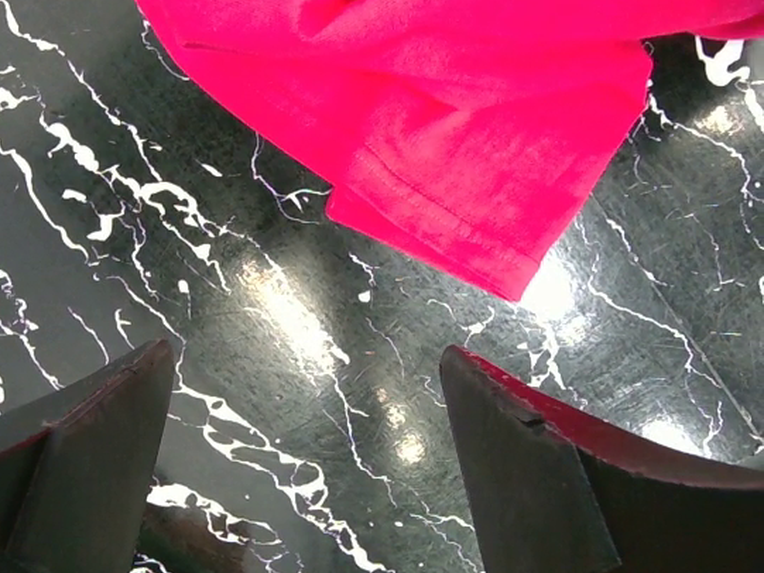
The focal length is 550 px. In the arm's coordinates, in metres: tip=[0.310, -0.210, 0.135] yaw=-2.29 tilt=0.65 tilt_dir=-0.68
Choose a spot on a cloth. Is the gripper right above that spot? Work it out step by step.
Cloth: at (458, 85)
Spot straight below the gripper: (318, 273)
Offset right in the picture ≈ 0.055 m
Offset up in the picture ≈ 0.084 m
Picture right, in the arm's axes = (cos(yaw), sin(yaw)) = (cos(-2.29), sin(-2.29)) = (-0.659, -0.752)
Picture up, in the arm's axes = (-sin(yaw), cos(yaw)) = (0.752, -0.659)
Move = offset right × picture right + offset up × picture up = 0.055 × (-0.659, -0.752) + 0.084 × (0.752, -0.659) = (0.027, -0.097) m
New position = tip + move = (0.310, -0.210) + (0.027, -0.097) = (0.337, -0.307) m
Distance to move = √(0.027² + (-0.097)²) = 0.101 m
Lined up (within 0.02 m)? 0.101 ≥ 0.02, so no
